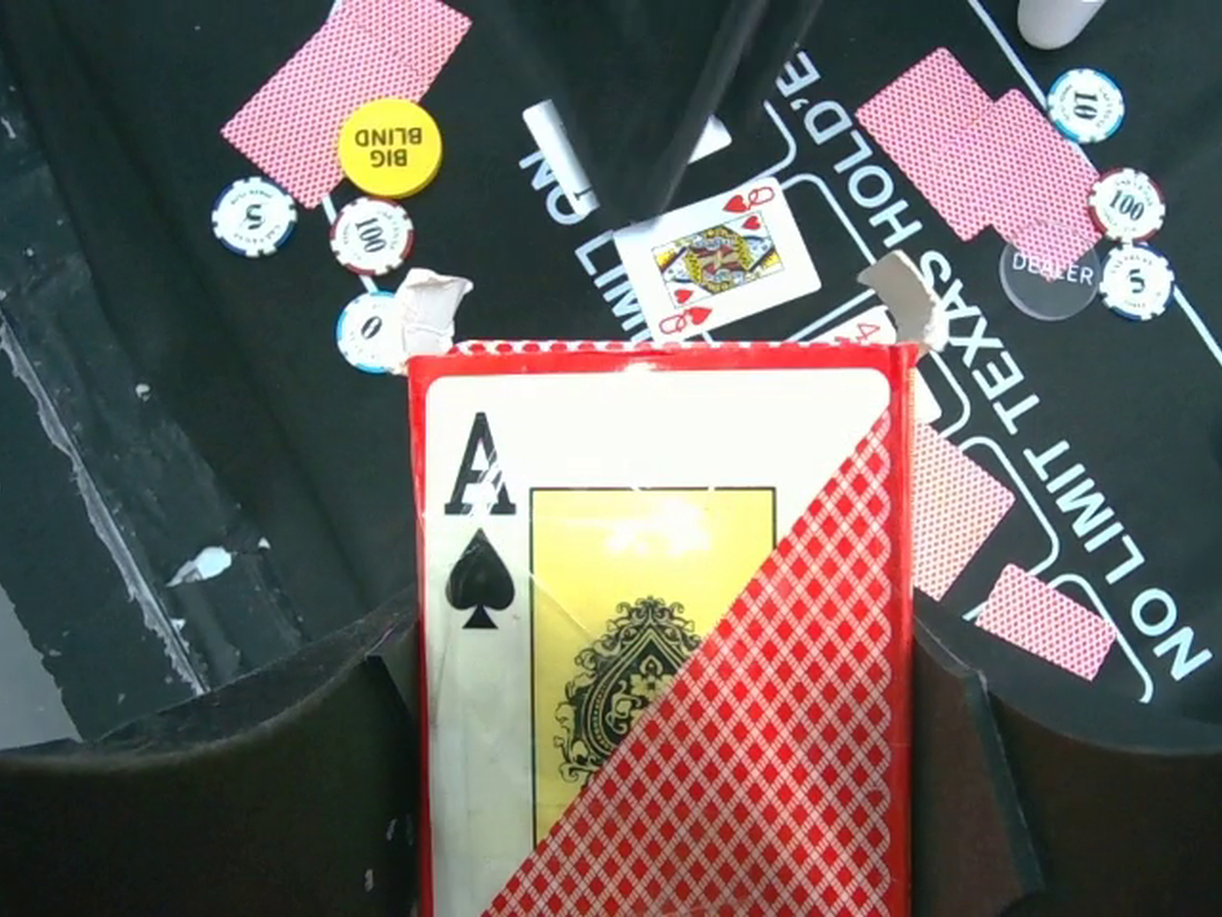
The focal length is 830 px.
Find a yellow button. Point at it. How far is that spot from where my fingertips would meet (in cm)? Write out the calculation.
Where the fingertips would meet: at (665, 573), depth ≈ 14.9 cm
Yellow button: at (390, 142), depth ≈ 40.6 cm
Forward = object depth - fingertip depth = 40.6 - 14.9 = 25.7 cm
Right of the fingertips ≈ -13.9 cm
Down from the fingertips ≈ -17.9 cm
Distance = √(forward² + right² + down²) = √(25.7² + (-13.9)² + (-17.9)²) = 34.3 cm
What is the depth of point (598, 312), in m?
0.404
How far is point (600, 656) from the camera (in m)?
0.104
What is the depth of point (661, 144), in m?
0.162
